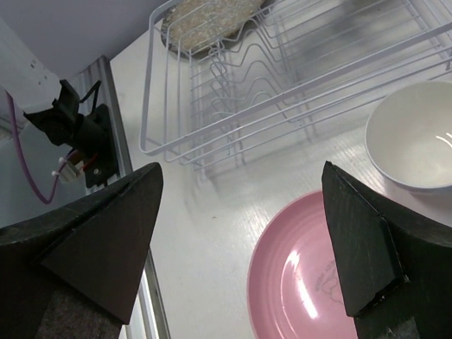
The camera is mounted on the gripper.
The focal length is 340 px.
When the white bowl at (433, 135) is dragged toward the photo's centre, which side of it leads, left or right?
left
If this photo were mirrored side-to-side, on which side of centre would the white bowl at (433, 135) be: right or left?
left
